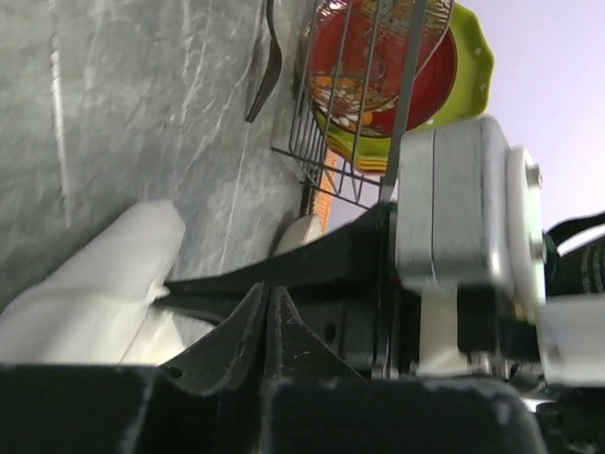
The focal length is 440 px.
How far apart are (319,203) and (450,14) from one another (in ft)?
1.08

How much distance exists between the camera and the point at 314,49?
1.420ft

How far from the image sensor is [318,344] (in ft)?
0.30

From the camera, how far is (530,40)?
66.0 cm

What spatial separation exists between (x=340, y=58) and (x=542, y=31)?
1.358 feet

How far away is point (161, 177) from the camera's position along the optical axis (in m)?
0.22

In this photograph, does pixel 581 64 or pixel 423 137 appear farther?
pixel 581 64

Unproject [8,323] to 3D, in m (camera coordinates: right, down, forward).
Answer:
(-0.089, 0.029, 0.125)

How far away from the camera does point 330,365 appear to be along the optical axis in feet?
0.26

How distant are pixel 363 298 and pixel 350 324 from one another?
1.3 centimetres

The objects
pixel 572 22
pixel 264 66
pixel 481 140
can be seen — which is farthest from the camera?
pixel 572 22

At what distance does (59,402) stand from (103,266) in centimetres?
14.0

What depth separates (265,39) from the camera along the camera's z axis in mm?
341

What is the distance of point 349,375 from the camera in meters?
0.08

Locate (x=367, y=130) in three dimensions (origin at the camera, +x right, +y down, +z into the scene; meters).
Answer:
(0.065, -0.096, 0.441)

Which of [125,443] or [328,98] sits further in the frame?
[328,98]

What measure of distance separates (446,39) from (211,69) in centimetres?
30.2

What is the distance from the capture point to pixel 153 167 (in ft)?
0.68

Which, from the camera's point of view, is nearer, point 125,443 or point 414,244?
point 125,443

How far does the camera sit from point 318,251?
0.17 m

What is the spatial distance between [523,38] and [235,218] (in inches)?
22.24

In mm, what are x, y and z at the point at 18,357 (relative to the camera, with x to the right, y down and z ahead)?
(-82, 38, 120)

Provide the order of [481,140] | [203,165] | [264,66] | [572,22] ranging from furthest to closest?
[572,22] > [264,66] > [203,165] > [481,140]
